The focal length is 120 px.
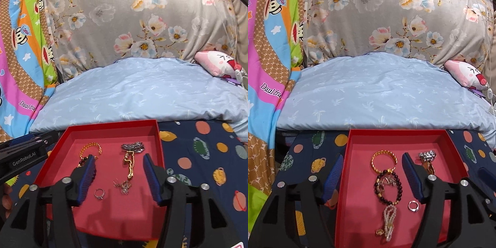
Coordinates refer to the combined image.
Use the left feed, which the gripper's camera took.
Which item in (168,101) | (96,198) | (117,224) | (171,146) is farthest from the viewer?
(168,101)

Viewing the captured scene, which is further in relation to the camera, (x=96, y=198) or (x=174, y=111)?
(x=174, y=111)

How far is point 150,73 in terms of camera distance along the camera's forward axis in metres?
0.657

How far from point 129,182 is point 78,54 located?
3.644ft

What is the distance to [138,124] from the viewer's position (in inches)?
11.15

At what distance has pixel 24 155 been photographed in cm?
7.5

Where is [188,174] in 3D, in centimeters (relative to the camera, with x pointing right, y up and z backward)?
(12.8, -9.6, -19.1)

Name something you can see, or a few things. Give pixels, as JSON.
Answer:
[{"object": "silver ring", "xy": [99, 193]}, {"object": "silver bracelet", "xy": [133, 147]}, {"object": "gold chain", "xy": [131, 166]}]

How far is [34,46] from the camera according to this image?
1.760 ft

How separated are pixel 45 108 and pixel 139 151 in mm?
496

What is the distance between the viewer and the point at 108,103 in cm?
41.2

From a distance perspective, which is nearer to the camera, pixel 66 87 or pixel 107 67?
pixel 66 87

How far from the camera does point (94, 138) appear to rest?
0.321 meters

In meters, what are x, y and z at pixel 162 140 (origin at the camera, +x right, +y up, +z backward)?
(0.094, -0.040, -0.274)

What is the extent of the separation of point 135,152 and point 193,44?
3.401 feet

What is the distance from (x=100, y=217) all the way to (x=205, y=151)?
258 mm

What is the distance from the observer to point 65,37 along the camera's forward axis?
2.481 ft

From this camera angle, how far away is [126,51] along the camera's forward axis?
0.893m
